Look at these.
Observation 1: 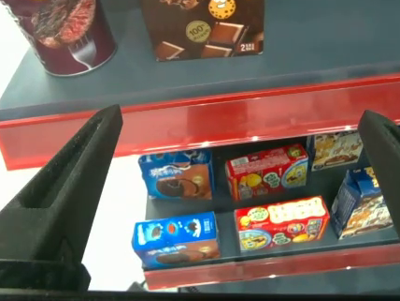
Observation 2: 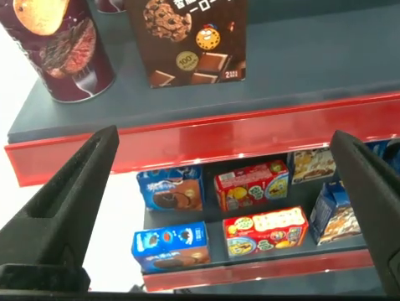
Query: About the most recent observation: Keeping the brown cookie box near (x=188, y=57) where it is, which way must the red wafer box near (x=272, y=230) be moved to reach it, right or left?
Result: left
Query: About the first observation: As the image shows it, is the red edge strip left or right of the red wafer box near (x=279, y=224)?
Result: right
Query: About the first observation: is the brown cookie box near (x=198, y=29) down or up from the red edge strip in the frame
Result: up
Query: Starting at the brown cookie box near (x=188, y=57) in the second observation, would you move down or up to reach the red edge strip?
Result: down
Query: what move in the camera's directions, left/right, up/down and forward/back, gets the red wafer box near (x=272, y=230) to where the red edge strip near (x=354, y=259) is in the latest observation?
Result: 17.2 cm right / 7.3 cm down / 5.6 cm forward
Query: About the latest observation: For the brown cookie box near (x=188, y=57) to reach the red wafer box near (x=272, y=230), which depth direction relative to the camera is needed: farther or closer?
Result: farther
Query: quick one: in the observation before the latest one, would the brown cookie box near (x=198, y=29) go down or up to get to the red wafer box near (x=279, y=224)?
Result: down
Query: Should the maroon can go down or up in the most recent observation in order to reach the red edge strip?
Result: down
